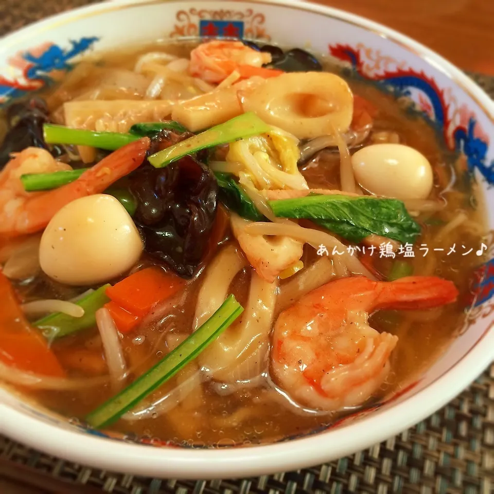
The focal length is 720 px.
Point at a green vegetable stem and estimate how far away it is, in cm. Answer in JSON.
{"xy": [166, 366], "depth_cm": 19.3}
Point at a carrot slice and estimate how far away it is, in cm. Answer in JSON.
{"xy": [144, 290], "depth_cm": 21.0}
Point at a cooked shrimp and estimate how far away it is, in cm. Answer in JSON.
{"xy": [345, 338], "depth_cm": 19.8}
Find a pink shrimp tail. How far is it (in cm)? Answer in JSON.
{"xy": [82, 186], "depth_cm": 21.6}
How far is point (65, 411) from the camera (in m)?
0.193
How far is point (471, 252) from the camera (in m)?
0.233
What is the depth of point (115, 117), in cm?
25.0
